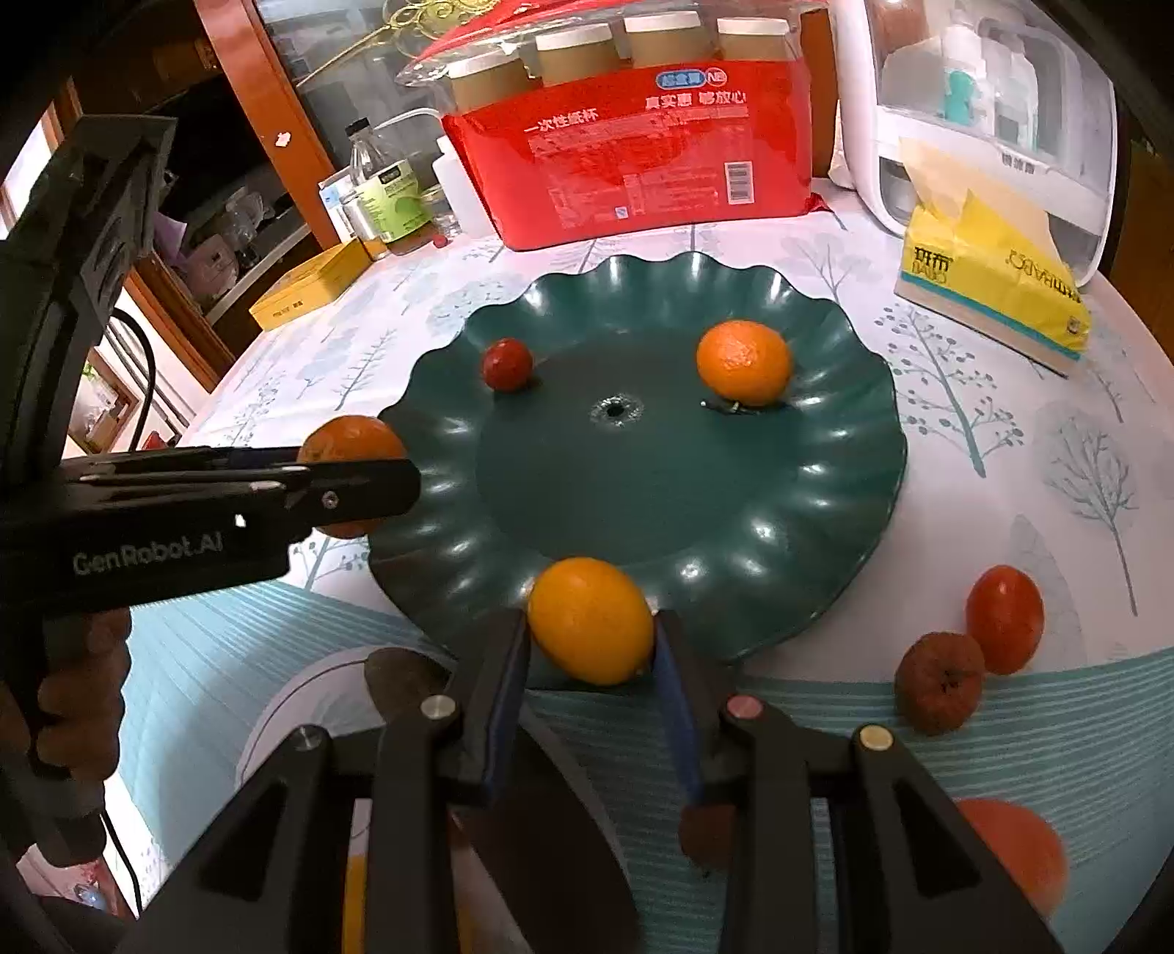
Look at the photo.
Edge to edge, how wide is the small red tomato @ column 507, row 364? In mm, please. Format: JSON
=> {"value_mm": 28}
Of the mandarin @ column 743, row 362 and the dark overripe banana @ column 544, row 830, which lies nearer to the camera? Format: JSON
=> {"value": "dark overripe banana"}
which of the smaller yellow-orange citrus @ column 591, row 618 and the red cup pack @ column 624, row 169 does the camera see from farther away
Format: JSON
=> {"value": "red cup pack"}
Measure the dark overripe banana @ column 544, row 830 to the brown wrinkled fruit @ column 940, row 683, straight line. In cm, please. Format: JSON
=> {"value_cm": 11.7}
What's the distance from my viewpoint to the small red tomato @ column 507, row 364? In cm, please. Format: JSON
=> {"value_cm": 21.7}
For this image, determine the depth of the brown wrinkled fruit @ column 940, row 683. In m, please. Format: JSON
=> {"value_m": 0.090}
